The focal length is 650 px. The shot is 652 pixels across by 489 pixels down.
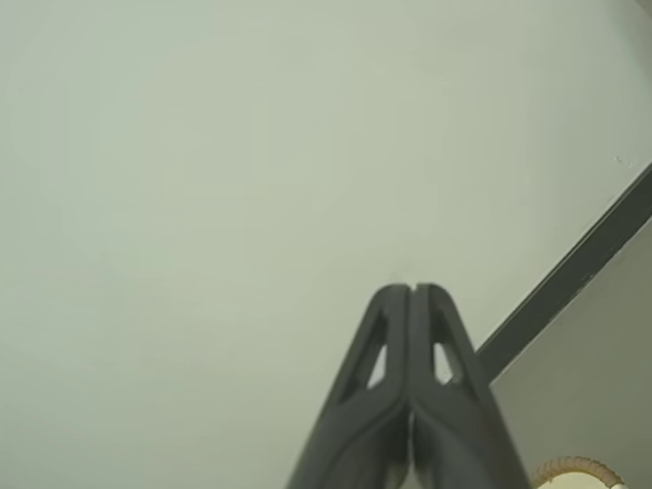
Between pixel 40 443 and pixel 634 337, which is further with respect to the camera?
pixel 40 443

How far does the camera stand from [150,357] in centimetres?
79.6

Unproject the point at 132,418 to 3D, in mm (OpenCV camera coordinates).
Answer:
(-239, 219, 853)

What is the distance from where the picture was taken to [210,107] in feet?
2.040

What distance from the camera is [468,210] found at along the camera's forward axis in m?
0.679

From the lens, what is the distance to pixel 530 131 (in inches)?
24.71

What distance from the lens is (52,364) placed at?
31.59 inches

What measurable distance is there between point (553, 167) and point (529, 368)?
0.263 m

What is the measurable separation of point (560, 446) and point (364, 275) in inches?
11.26

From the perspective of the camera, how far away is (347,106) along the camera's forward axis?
2.021 ft

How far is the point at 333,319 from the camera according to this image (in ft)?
2.502

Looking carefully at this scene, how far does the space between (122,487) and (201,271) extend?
39.7 centimetres

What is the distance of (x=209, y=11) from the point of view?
0.573m

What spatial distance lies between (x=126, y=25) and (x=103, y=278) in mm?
273

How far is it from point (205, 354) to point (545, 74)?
49.2 cm

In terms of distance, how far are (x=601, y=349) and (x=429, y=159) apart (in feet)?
0.924

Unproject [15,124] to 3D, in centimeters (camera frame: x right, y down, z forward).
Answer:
(-27.1, -10.5, 63.5)

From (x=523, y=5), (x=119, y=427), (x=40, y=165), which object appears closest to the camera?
(x=523, y=5)

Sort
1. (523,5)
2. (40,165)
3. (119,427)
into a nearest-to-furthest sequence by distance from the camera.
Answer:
(523,5)
(40,165)
(119,427)

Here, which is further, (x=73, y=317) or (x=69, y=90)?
(x=73, y=317)

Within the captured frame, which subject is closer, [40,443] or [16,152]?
[16,152]

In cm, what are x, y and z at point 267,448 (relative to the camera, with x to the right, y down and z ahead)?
(-7.8, 27.6, 89.1)

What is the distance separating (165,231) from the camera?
699mm
